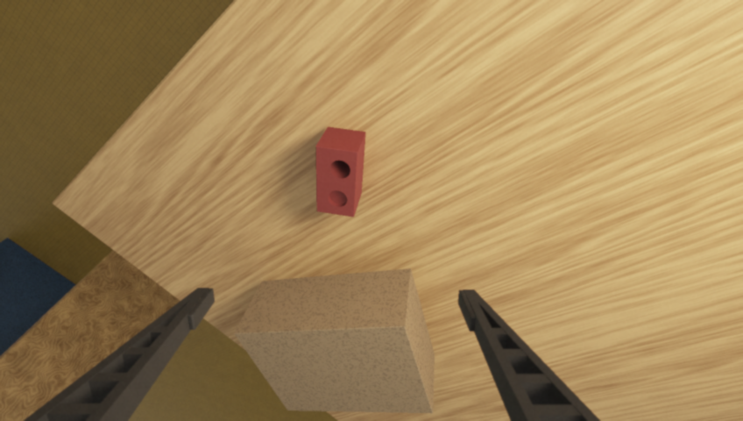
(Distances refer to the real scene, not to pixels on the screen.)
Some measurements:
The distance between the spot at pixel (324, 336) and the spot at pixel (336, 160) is 203mm.
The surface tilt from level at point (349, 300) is 90°.
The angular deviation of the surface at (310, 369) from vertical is 90°.
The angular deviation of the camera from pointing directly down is 37°.
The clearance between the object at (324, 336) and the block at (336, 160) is 113mm.
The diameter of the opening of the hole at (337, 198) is 19mm.
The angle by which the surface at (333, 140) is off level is 90°.
